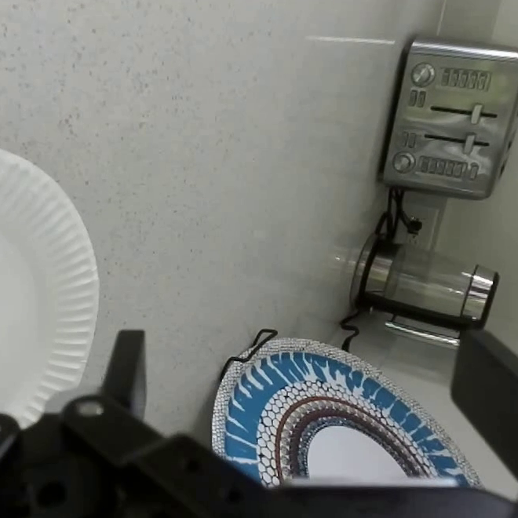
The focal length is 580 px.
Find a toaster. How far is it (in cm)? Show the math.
Position in the image: (459, 125)
Edges: (442, 194), (470, 41)
Span in the image = √((470 - 442)² + (194 - 41)²) = 156 px
Physical span ≈ 24.7 cm
Depth = focal length × physical span / span in the image = 580 × 24.7 / 156 = 91.8 cm
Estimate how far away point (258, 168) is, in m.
0.599
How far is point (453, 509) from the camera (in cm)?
8.9
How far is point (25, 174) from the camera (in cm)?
30.8
